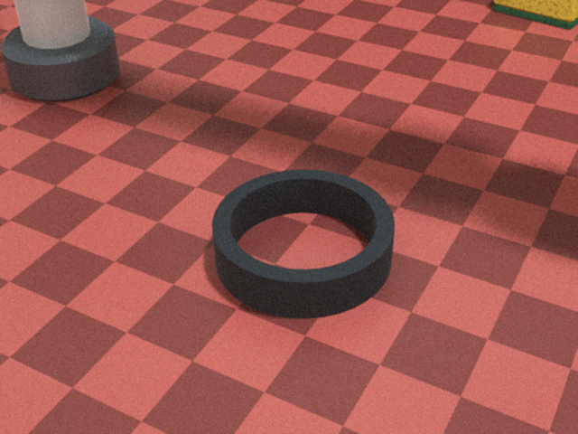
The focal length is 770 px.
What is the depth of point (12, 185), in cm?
47.2
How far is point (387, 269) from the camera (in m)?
0.396
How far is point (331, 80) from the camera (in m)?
0.573
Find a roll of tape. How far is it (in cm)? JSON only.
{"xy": [311, 284], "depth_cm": 36.4}
